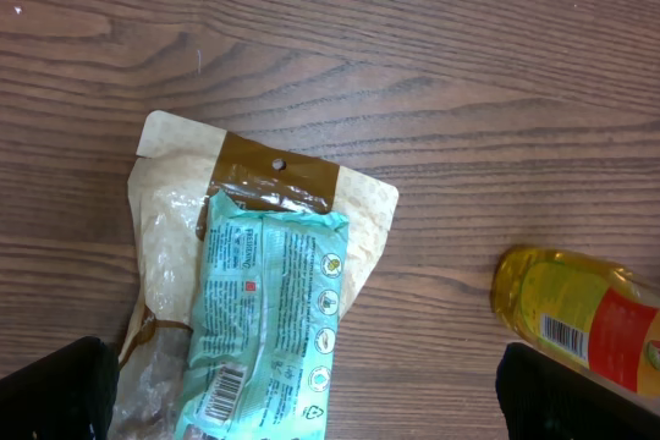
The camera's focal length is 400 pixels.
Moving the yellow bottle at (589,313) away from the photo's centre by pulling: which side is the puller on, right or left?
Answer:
right
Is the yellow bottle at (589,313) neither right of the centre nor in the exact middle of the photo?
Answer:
no
